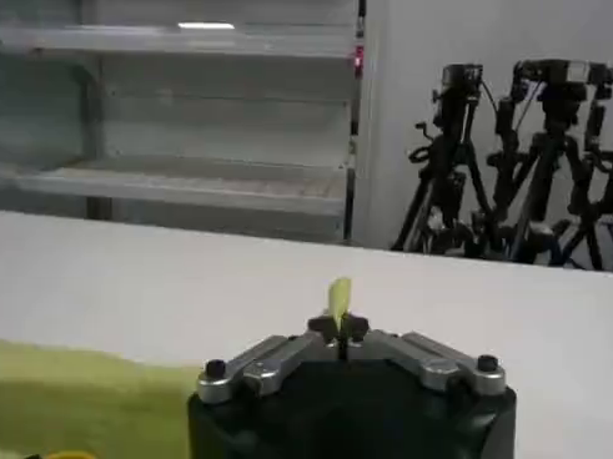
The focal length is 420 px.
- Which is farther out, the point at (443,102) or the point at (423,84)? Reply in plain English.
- Of the point at (443,102) and the point at (423,84), the more distant from the viewpoint is the point at (423,84).
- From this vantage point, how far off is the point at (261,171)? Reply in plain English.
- The camera is separated from the point at (261,171) by 4.3 feet.
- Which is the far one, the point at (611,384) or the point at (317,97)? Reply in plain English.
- Between the point at (317,97) and the point at (611,384), the one that lies farther from the camera is the point at (317,97).
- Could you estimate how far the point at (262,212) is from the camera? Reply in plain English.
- Along the camera's viewing axis, the point at (262,212) is 4.6 feet out.
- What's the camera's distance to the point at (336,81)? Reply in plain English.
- The z-distance from the camera to the point at (336,81) is 4.2 feet.
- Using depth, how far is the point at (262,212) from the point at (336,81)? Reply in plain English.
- The distance of the point at (262,212) from the point at (336,81) is about 1.6 feet.
